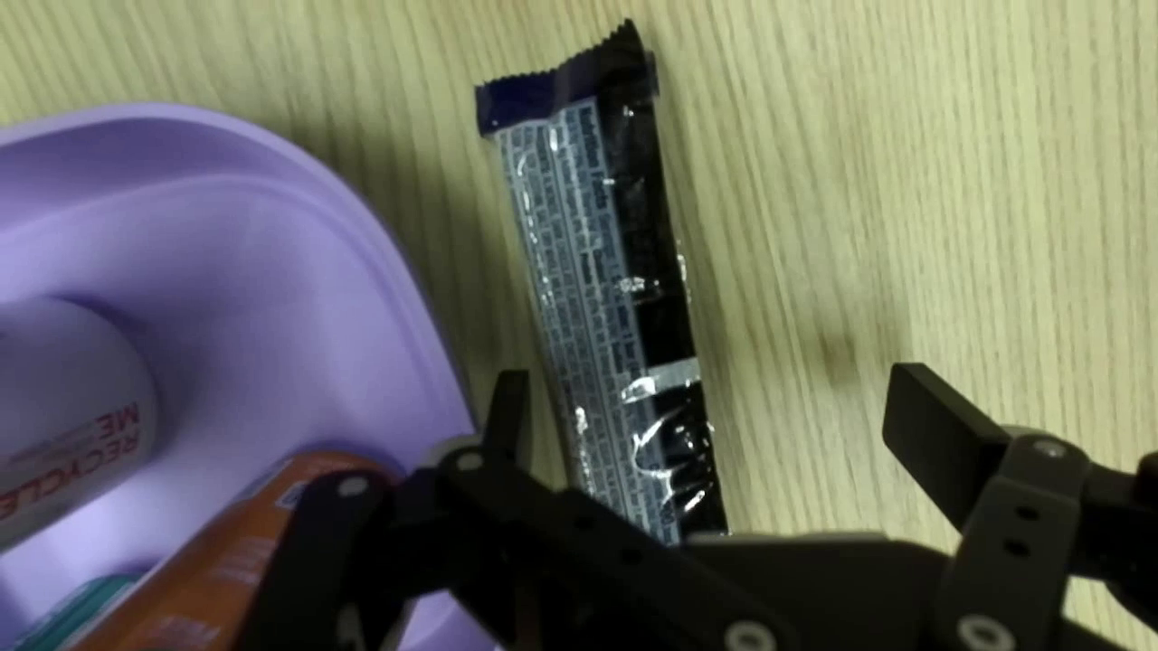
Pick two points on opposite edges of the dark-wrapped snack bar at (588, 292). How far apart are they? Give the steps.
Real span ≈ 3.8 cm
Endpoints: (531, 301), (685, 277)
Apparent span = √((685 − 531)² + (301 − 277)²) = 156 px
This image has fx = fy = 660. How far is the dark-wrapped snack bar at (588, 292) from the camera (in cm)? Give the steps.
Depth = focal length × real span ÷ apparent span = 660 × 3.8 ÷ 156 = 16.1 cm
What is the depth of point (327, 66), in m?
0.170
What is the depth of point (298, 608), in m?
0.080
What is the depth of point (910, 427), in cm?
14.6
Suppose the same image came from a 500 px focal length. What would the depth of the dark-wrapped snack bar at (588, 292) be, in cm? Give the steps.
Depth = focal length × real span ÷ apparent span = 500 × 3.8 ÷ 156 = 12.2 cm
